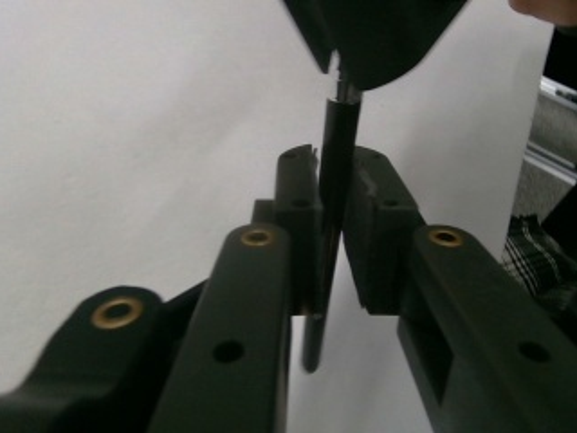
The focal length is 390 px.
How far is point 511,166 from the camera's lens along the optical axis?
24.7 centimetres

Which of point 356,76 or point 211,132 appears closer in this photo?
point 356,76

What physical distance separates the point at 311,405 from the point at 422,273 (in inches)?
4.28

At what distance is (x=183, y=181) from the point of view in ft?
0.664

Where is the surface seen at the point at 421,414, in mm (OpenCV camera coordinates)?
(55, 83, 160)

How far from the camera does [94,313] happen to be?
2.52 inches

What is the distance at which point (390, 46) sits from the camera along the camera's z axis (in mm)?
68

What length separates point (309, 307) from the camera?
0.296ft

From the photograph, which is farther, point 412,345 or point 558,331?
point 412,345

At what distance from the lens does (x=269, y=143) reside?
0.224 meters

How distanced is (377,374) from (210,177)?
12.5cm

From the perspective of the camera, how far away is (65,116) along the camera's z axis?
0.699 ft

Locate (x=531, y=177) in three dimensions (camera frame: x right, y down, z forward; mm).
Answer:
(709, -113, 1105)

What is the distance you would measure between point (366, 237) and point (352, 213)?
1.3 centimetres

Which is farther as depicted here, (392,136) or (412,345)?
(392,136)

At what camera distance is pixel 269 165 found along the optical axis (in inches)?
8.51

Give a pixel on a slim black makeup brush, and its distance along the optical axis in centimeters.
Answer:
[332, 235], 10.5 centimeters

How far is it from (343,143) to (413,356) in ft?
0.171
